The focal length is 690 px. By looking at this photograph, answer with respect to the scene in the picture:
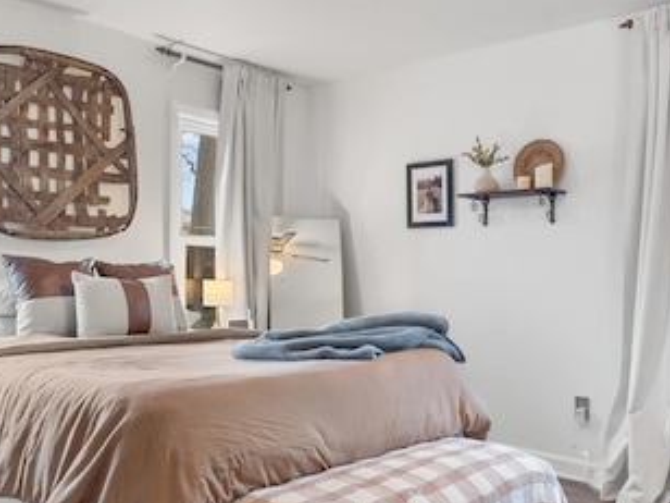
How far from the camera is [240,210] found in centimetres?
462

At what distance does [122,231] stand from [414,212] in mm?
1902

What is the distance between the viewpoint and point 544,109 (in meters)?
4.15

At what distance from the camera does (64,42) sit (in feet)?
12.7

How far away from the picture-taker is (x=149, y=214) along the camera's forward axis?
426 centimetres

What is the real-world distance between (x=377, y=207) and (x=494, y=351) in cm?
132

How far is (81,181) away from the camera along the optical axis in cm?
387

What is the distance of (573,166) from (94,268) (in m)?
2.69

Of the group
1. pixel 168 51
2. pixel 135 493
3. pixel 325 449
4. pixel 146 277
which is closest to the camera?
pixel 135 493

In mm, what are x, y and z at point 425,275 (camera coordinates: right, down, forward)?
(598, 165, 4653)

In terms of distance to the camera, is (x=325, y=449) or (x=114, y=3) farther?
(x=114, y=3)

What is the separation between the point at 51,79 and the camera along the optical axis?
378 cm

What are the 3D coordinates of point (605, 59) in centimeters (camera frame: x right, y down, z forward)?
(149, -105, 392)

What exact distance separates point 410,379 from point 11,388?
142 cm

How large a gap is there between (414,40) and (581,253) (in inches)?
63.8

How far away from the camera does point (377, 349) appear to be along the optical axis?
8.79 feet

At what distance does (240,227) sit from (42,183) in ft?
4.34

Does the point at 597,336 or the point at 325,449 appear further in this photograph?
the point at 597,336

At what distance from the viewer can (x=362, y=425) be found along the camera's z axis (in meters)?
2.37

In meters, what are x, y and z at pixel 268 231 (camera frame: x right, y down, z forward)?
(-0.46, -0.13, 4.79)

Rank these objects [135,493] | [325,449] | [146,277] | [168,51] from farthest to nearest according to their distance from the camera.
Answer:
[168,51] → [146,277] → [325,449] → [135,493]

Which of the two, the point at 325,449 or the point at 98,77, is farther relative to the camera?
the point at 98,77

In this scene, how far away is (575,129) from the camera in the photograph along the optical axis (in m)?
4.03
